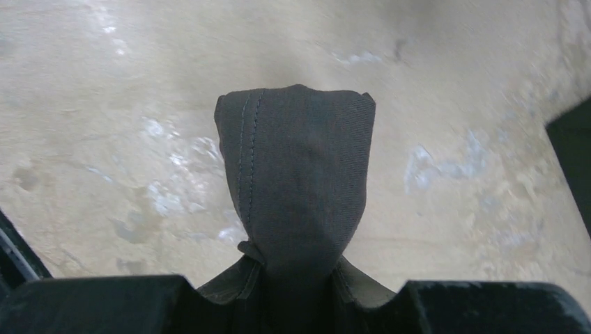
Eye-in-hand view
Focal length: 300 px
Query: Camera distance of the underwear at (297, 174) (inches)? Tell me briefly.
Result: Along the camera's viewing axis, the underwear at (297, 174) is 3.9 in out.
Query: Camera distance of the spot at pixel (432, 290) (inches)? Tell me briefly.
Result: Along the camera's viewing axis, the spot at pixel (432, 290) is 1.4 in out.
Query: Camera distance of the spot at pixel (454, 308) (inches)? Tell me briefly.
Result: Along the camera's viewing axis, the spot at pixel (454, 308) is 1.3 in out.
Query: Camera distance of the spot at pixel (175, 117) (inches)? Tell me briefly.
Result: Along the camera's viewing axis, the spot at pixel (175, 117) is 6.9 in out.
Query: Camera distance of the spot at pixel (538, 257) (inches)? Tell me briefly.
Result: Along the camera's viewing axis, the spot at pixel (538, 257) is 9.1 in out.
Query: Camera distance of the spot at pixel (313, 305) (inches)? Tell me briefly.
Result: Along the camera's viewing axis, the spot at pixel (313, 305) is 4.2 in out.
